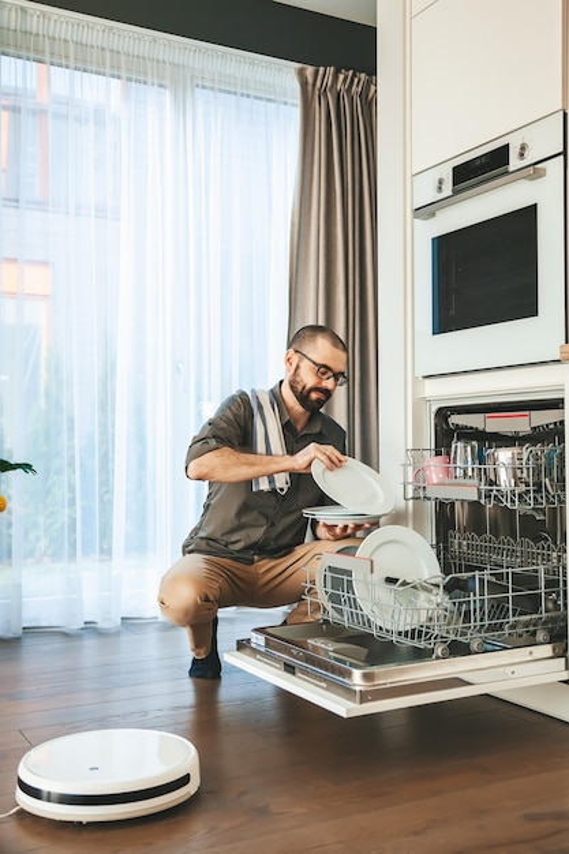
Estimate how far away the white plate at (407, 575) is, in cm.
254.3
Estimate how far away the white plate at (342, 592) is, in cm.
255.3
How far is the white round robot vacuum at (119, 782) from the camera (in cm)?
193.8
